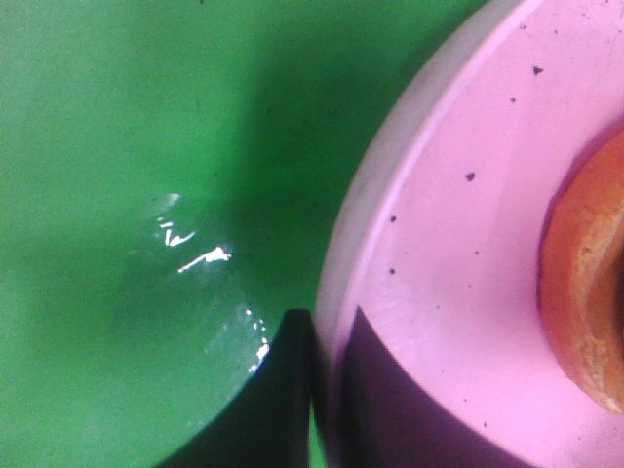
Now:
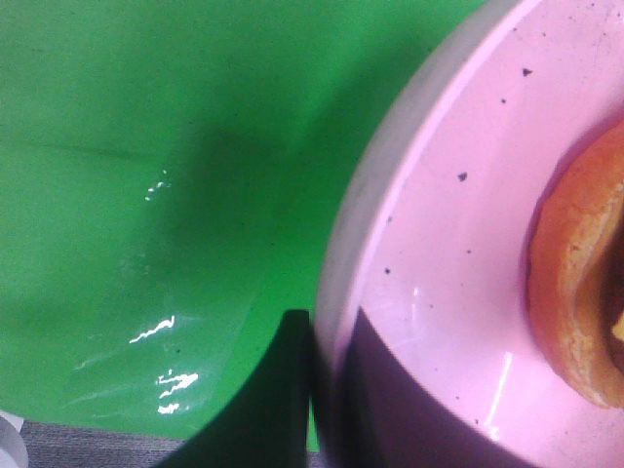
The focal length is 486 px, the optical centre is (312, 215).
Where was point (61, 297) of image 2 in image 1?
[27, 432]
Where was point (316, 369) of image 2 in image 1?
on the gripper
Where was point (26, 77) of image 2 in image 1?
out of view
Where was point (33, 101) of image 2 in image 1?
out of view
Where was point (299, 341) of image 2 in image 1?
on the gripper
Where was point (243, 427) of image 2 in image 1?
on the gripper
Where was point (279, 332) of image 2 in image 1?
on the gripper
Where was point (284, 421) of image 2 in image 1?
on the gripper
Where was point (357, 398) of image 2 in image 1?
on the gripper
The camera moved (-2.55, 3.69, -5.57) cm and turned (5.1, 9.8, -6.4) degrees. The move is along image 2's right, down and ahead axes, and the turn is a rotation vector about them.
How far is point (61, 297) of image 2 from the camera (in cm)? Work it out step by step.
In image 1: (27, 432)
Lens distortion: small
Without the rotation = (27, 432) rotated by (-5.1, -9.8, 6.4) degrees = (-147, 476)
Parallax in x = -147 - 61 = -208 px
Pixels from centre = -147 - 312 = -459 px
Depth = (focal length * move right - pixels from centre * move ahead) / parallax = (486 * (-2.55) - (-459) * (-5.57)) / (-208) = (-1239.3 - 2556.63) / (-208) = -3795.93 / (-208) = 18.2 cm
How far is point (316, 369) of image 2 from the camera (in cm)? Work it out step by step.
In image 1: it moves with the camera, so can't triangulate
Depth by eye ≈ 9.9 cm
